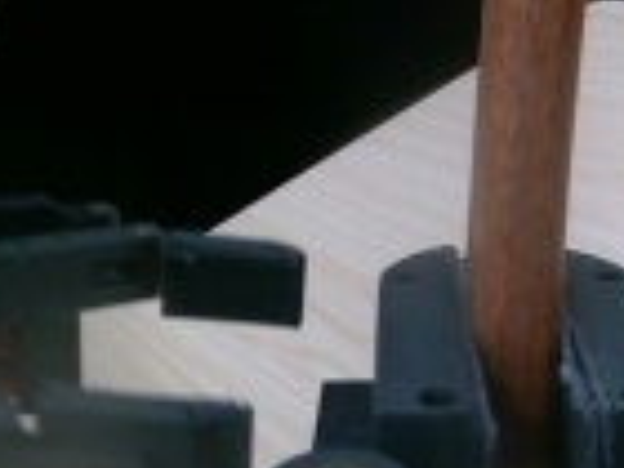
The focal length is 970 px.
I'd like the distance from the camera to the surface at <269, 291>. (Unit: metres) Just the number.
0.272
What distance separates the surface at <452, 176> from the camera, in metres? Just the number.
0.534
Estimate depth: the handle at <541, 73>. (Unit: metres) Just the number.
0.081
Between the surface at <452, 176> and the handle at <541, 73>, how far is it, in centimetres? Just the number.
45.6
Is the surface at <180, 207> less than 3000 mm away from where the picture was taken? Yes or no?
Yes
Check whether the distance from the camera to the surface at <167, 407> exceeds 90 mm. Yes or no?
Yes
